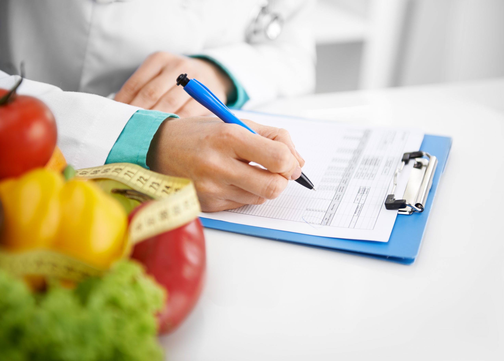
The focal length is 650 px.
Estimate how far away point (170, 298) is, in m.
0.430
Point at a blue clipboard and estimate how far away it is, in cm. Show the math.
Pixel: (379, 250)
Edge pixels: (203, 225), (431, 205)
Size in the image = √((431 - 203)² + (225 - 205)²) = 229 px
Physical size ≈ 19.1 cm
Depth = focal length · physical size / size in the image = 650 · 19.1 / 229 = 54.2 cm
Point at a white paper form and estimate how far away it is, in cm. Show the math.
Pixel: (335, 181)
Edge pixels: (202, 216), (418, 148)
Size in the image = √((418 - 202)² + (216 - 148)²) = 226 px
Physical size ≈ 21.4 cm
Depth = focal length · physical size / size in the image = 650 · 21.4 / 226 = 61.5 cm
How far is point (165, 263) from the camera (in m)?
0.438
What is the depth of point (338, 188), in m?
0.612
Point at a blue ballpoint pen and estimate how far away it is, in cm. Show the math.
Pixel: (221, 111)
Edge pixels: (179, 76), (316, 190)
Size in the image = √((316 - 179)² + (190 - 76)²) = 178 px
Physical size ≈ 16.2 cm
Depth = focal length · physical size / size in the image = 650 · 16.2 / 178 = 59.2 cm
